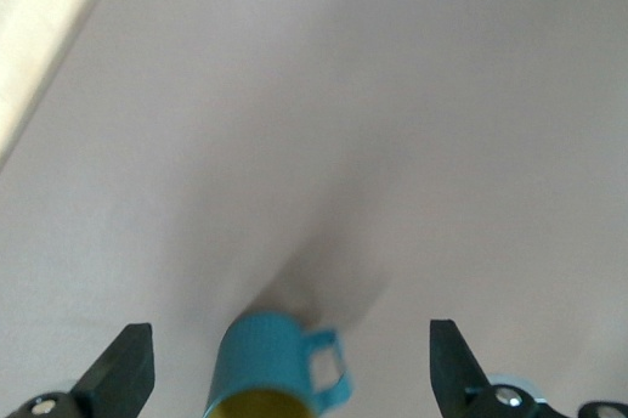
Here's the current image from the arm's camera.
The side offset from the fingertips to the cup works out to 3.7 cm to the left.
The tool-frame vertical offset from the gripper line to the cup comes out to 10.1 cm down.
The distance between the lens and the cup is 31.1 cm.
